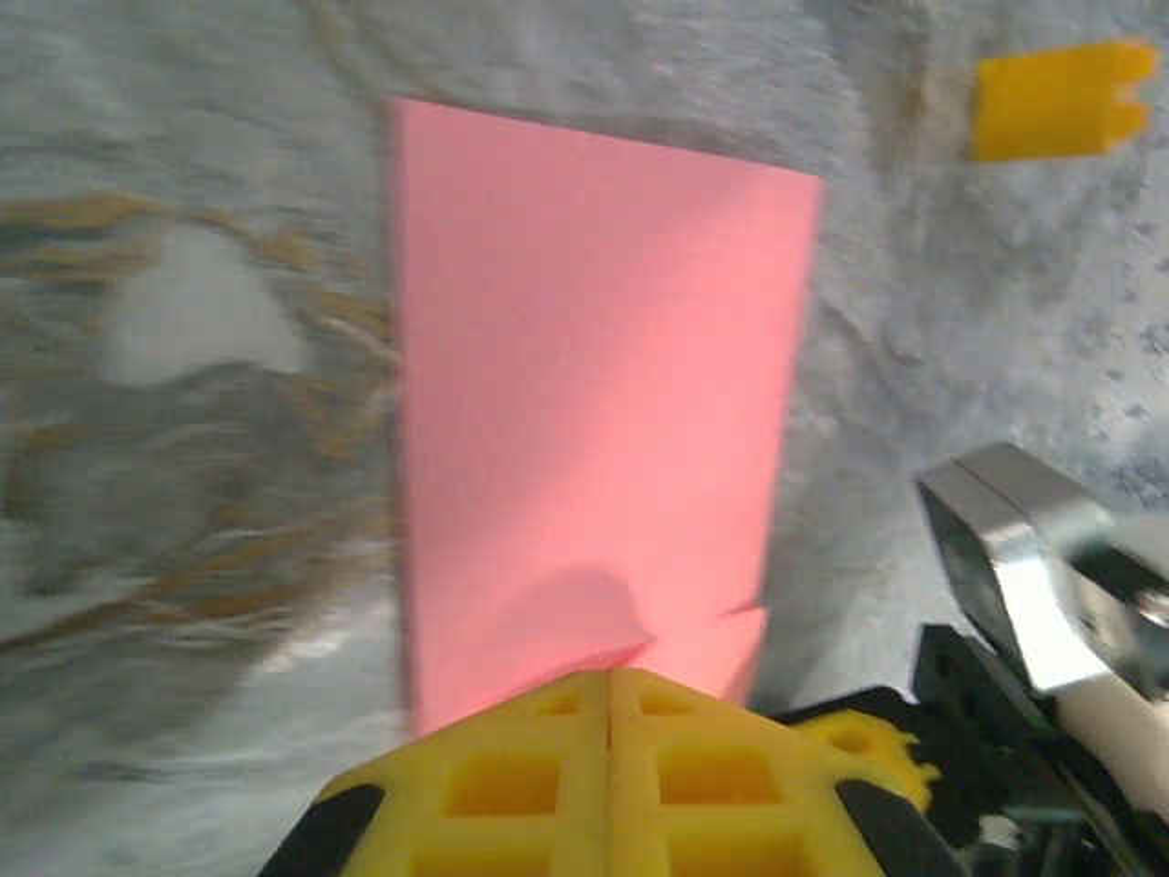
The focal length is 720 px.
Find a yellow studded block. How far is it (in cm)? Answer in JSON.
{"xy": [1065, 101], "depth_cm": 21.8}
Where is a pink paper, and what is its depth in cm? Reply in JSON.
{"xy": [603, 287], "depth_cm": 12.7}
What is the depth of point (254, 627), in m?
0.093
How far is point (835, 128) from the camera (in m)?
0.174
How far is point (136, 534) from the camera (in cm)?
8.0
